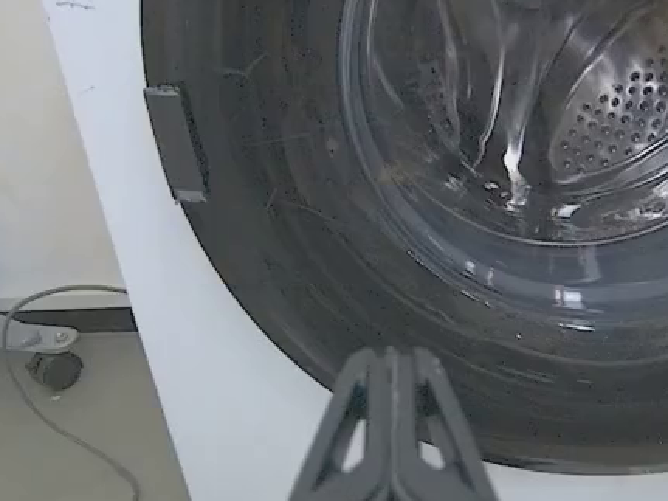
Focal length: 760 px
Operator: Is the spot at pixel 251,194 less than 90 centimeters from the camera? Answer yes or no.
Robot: Yes.
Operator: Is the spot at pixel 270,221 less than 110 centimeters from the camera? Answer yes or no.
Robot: Yes.
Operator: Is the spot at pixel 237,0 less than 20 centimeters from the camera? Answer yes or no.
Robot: No.
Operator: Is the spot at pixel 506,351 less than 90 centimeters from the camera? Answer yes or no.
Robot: Yes.
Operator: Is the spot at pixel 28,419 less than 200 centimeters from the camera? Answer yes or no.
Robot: Yes.
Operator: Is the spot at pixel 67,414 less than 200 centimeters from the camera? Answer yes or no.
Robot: Yes.
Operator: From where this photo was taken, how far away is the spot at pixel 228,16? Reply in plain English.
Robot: The spot at pixel 228,16 has a depth from the camera of 39.0 centimeters.
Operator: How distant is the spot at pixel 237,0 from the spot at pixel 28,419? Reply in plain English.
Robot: The Euclidean distance from the spot at pixel 28,419 to the spot at pixel 237,0 measures 82.5 centimeters.
